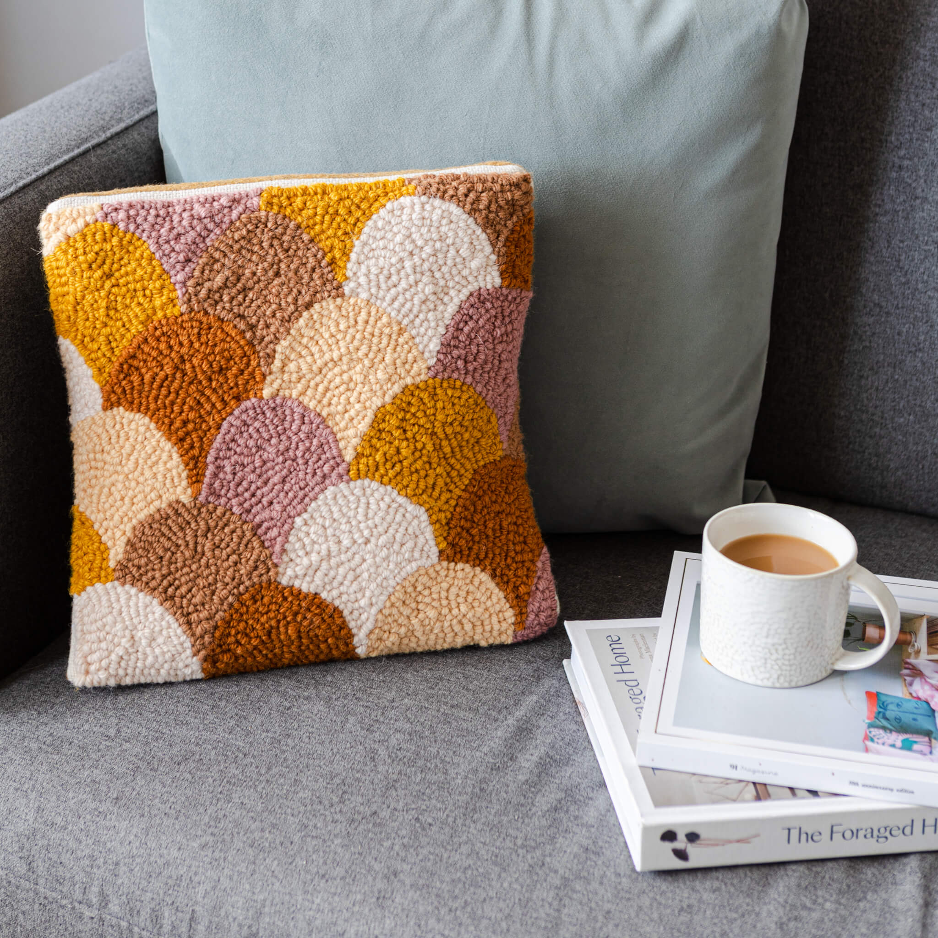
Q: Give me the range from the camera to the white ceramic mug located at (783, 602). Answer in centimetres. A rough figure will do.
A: 75 centimetres.
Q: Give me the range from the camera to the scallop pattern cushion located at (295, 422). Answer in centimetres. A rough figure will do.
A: 83 centimetres.
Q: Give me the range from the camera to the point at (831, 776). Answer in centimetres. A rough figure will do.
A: 73 centimetres.
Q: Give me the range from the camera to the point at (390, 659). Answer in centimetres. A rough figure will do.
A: 87 centimetres.
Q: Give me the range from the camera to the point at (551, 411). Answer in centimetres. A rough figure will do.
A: 94 centimetres.
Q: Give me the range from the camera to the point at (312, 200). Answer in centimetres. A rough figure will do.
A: 82 centimetres.
